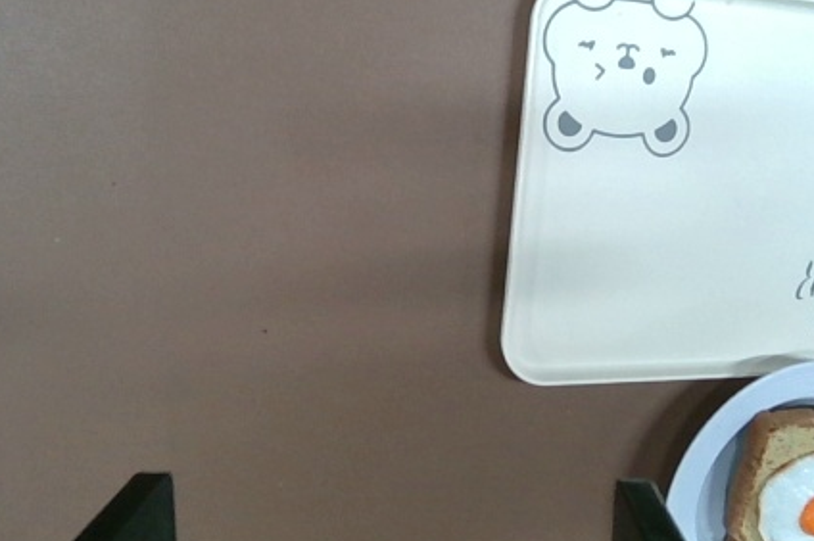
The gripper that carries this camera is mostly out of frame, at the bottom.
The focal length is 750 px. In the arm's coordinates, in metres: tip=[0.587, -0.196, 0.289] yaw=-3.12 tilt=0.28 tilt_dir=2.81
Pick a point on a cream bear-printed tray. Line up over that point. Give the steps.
Cream bear-printed tray: pixel (753, 165)
Spot straight below the gripper: (295, 256)
Offset right in the image ≈ 0.314 m
Offset up in the image ≈ 0.041 m
Image right, in the arm's axes = (cos(yaw), sin(yaw)) = (cos(-3.12), sin(-3.12)) = (-1.000, -0.022)
Image up, in the arm's axes = (-sin(yaw), cos(yaw)) = (0.022, -1.000)
Move = offset right × image right + offset up × image up = 0.314 × (-1.000, -0.022) + 0.041 × (0.022, -1.000) = (-0.313, -0.048) m
Target = tip + move = (0.587, -0.196) + (-0.313, -0.048) = (0.274, -0.244) m
Length of the move = √((-0.313)² + (-0.048)²) = 0.317 m
Lined up already (within 0.02 m)? 0.317 ≥ 0.02, so no
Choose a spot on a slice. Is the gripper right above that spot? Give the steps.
Slice: pixel (791, 434)
Spot straight below the gripper: (295, 256)
Offset right in the image ≈ 0.329 m
Offset up in the image ≈ -0.144 m
Image right, in the arm's axes = (cos(yaw), sin(yaw)) = (cos(-3.12), sin(-3.12)) = (-1.000, -0.022)
Image up, in the arm's axes = (-sin(yaw), cos(yaw)) = (0.022, -1.000)
Move = offset right × image right + offset up × image up = 0.329 × (-1.000, -0.022) + (-0.144) × (0.022, -1.000) = (-0.332, 0.137) m
Target = tip + move = (0.587, -0.196) + (-0.332, 0.137) = (0.255, -0.059) m
Length of the move = √((-0.332)² + 0.137²) = 0.359 m
Lined up (within 0.02 m)? 0.359 ≥ 0.02, so no
